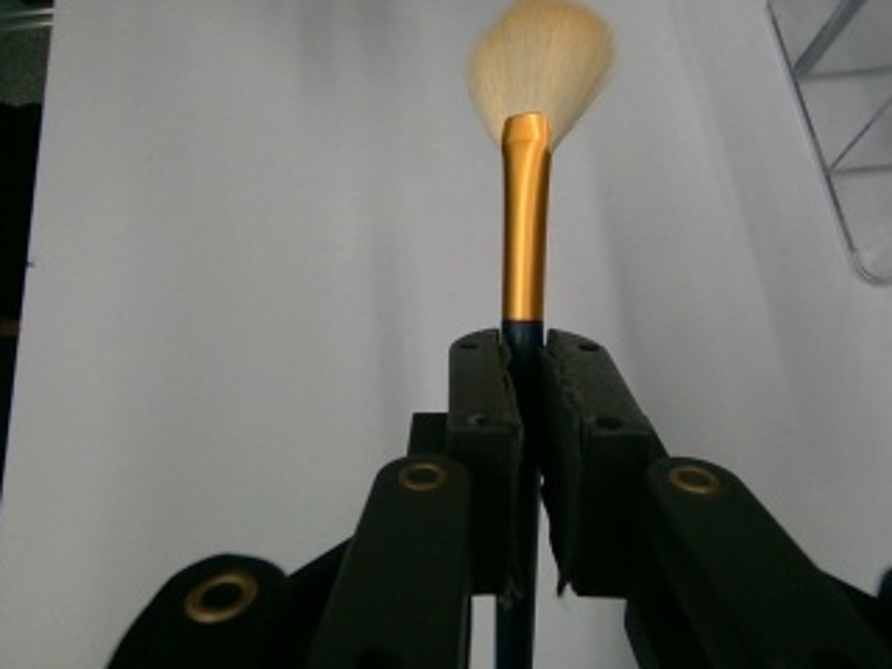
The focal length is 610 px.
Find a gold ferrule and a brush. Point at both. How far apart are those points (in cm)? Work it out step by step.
Gold ferrule: at (525, 129), depth ≈ 8.5 cm
Brush: at (542, 59), depth ≈ 8.3 cm
Difference in the image plane ≈ 0.9 cm
Depth difference = 8.5 - 8.3 = 0.2 cm
Total distance = √(difference in the image plane² + depth difference²) = √(0.9² + 0.2²) = 0.9 cm
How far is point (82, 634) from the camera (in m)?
0.173
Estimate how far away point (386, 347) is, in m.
0.197
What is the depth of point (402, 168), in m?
0.220
